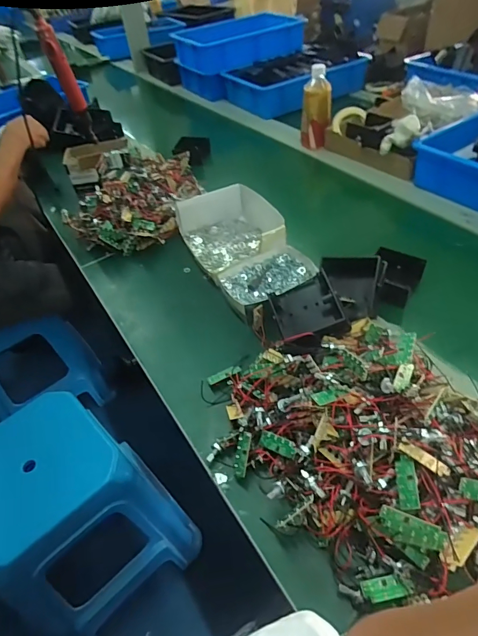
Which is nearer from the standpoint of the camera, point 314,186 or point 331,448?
point 331,448

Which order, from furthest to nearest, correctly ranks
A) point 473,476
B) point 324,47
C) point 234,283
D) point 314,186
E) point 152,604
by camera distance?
point 324,47
point 314,186
point 152,604
point 234,283
point 473,476

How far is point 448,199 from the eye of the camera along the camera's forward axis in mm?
858

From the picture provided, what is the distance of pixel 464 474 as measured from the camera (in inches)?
14.83

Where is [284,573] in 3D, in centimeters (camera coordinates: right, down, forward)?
(4.5, 25.4, 40.7)

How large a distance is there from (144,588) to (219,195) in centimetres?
100.4

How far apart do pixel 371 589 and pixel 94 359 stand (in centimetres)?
133.1

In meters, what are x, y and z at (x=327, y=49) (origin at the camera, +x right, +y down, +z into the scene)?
(0.300, -0.913, 1.409)

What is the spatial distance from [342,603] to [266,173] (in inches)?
51.46

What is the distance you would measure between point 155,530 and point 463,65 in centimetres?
151.2

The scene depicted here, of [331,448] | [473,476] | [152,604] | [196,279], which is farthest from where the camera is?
[152,604]

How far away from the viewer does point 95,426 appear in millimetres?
879

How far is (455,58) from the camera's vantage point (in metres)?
1.23

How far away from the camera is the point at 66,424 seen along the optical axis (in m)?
0.87

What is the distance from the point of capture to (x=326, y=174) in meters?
1.16

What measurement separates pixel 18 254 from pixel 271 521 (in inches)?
45.58

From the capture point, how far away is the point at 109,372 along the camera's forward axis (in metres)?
1.57

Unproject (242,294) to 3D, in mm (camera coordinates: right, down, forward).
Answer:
(6, -38, 668)

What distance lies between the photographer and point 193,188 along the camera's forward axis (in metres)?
0.97

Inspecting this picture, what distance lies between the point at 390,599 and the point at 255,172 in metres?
1.37

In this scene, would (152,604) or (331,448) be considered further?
(152,604)

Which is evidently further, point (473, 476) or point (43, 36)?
point (43, 36)

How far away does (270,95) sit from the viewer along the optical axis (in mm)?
1264
